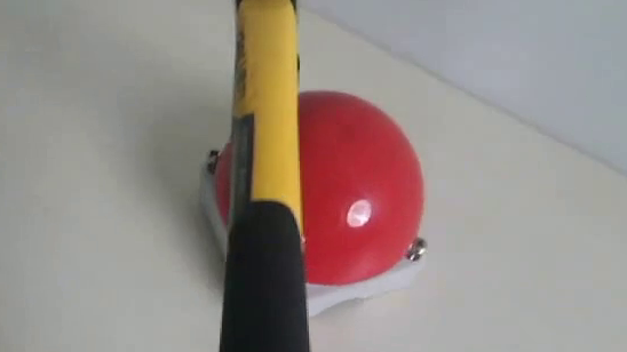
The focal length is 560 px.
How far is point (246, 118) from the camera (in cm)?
12.5
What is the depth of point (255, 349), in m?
0.098
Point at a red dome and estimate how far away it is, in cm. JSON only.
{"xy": [360, 170], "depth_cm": 21.6}
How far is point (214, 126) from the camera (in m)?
0.317
